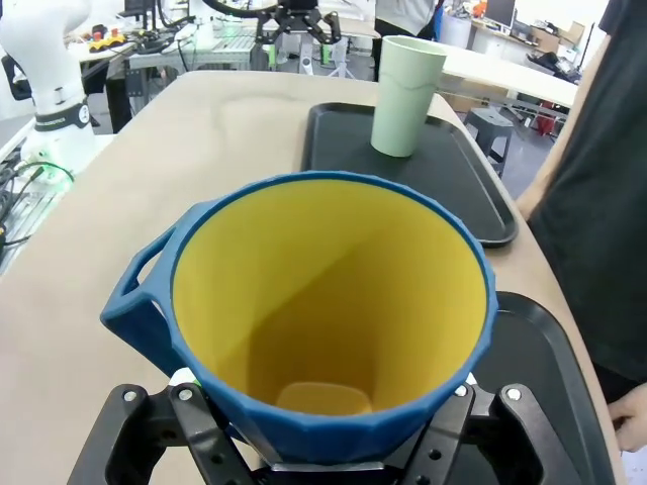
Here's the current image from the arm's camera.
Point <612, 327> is 20 mm above the work surface.
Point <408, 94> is 105 mm above the work surface.
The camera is 246 mm above the work surface.
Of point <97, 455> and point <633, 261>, point <97, 455> is higher.
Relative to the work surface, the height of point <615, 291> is 48 mm.
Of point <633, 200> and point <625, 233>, point <625, 233> is lower.
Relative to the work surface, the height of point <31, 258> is 0 mm.
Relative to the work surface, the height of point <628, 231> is 105 mm.
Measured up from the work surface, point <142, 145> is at 0 mm.
